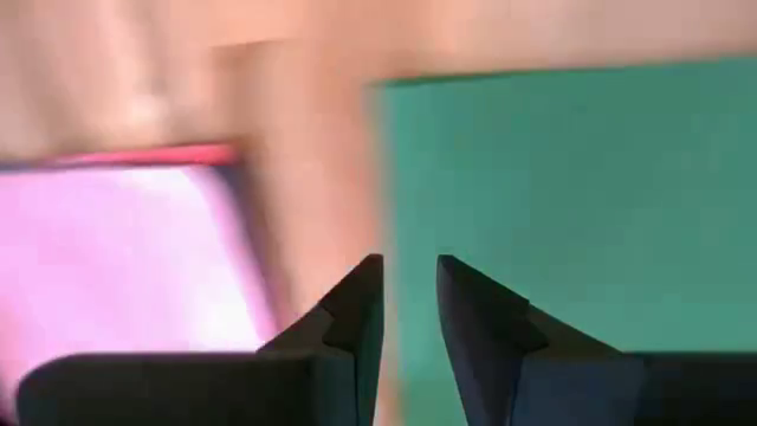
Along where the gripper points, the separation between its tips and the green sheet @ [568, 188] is 4.3 centimetres.
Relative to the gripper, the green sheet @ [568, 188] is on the right.
